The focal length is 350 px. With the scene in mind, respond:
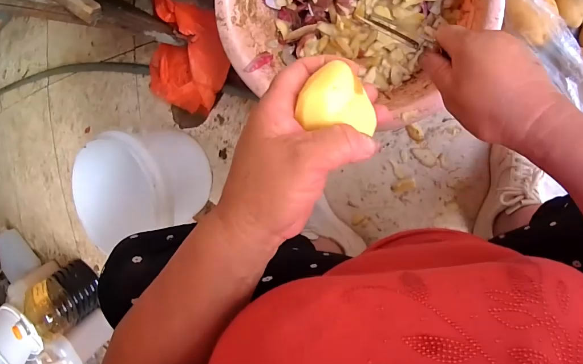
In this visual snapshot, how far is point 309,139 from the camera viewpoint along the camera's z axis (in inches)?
7.86

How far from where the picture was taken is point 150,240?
13.72 inches

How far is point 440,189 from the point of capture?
60.3cm

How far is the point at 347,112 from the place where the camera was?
21.4cm

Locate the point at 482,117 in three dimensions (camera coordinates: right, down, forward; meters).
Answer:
(0.126, -0.045, 0.208)

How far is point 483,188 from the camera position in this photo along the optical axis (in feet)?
1.89

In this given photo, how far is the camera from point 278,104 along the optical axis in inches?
8.50

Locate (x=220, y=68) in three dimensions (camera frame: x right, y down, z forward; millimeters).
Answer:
(-137, -210, 623)

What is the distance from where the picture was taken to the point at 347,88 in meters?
0.21

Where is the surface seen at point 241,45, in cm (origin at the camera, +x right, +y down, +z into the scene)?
(-7.7, -19.7, 48.0)

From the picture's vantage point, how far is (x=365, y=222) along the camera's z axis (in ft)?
2.13

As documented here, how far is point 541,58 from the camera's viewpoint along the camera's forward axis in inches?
16.66

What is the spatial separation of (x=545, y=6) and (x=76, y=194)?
0.87 metres

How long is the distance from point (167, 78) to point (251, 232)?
573 millimetres

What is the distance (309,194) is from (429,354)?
4.38 inches

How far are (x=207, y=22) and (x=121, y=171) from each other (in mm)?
310
